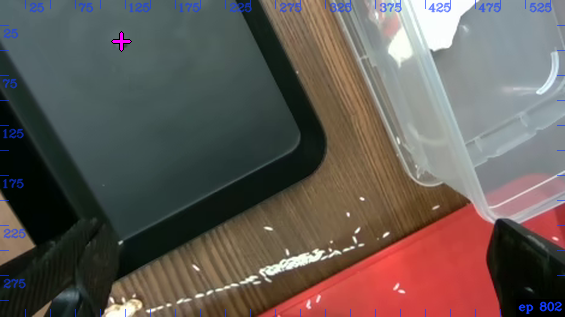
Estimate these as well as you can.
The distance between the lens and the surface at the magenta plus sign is 268 millimetres.
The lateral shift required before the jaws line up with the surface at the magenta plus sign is 124 millimetres left.
